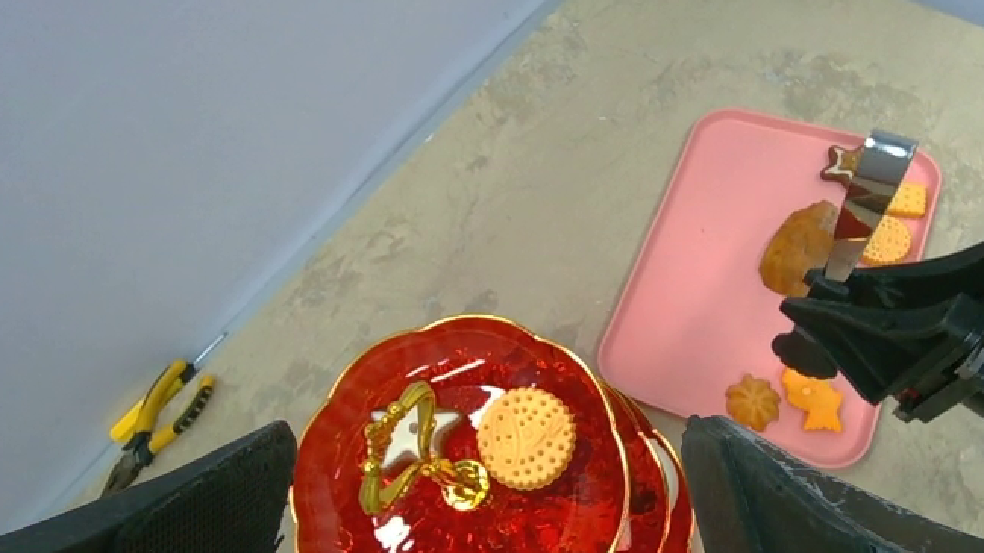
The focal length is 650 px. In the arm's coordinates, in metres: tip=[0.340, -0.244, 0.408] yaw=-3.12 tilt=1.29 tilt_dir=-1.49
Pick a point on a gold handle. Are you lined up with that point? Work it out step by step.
Gold handle: pixel (460, 474)
Where the gripper would land if lowered straight down: (585, 531)
Offset right in the picture ≈ -0.058 m
Offset up in the picture ≈ 0.027 m
Picture right, in the arm's axes = (cos(yaw), sin(yaw)) = (cos(-3.12), sin(-3.12)) = (-1.000, -0.022)
Picture up, in the arm's axes = (-sin(yaw), cos(yaw)) = (0.022, -1.000)
Move = offset right × picture right + offset up × picture up = -0.058 × (-1.000, -0.022) + 0.027 × (0.022, -1.000) = (0.059, -0.026) m
Goal = tip + move = (0.340, -0.244) + (0.059, -0.026) = (0.399, -0.270) m
Distance to move = √(0.059² + (-0.026)²) = 0.064 m
Lined up (within 0.02 m)? 0.064 ≥ 0.02, so no
